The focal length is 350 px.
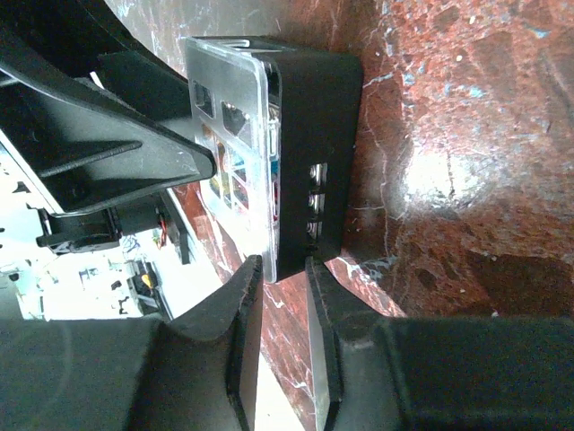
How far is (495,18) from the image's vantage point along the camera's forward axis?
0.080 metres

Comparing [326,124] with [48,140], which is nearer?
[326,124]

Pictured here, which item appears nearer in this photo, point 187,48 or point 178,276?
point 187,48

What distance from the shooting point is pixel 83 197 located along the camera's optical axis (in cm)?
17.4

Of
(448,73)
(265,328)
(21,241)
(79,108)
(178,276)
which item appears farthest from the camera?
(178,276)

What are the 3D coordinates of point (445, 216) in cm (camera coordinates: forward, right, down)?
(10.6, 4.7, 0.0)

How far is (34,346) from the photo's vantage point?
3.5 centimetres

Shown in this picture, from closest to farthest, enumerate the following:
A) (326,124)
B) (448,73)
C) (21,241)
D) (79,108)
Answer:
(448,73), (326,124), (79,108), (21,241)

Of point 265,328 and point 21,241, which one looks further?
point 21,241

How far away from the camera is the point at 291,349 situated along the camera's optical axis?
24.0cm

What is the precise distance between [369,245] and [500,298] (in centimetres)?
5.2

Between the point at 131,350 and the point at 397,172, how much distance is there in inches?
4.00

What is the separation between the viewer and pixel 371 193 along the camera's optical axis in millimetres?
131

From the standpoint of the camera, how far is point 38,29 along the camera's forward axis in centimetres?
16.8

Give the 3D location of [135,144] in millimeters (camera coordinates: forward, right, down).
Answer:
(157, -69, -33)

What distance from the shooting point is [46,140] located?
0.160 m

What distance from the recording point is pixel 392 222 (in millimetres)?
125

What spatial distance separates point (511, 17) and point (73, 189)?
18.5 centimetres

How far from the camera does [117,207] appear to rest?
45.8 centimetres

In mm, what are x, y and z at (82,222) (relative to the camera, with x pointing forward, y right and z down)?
(431, -255, 5)

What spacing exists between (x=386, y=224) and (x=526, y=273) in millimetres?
49

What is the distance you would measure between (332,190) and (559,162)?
0.236ft

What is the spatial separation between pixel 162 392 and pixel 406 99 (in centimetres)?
10.1
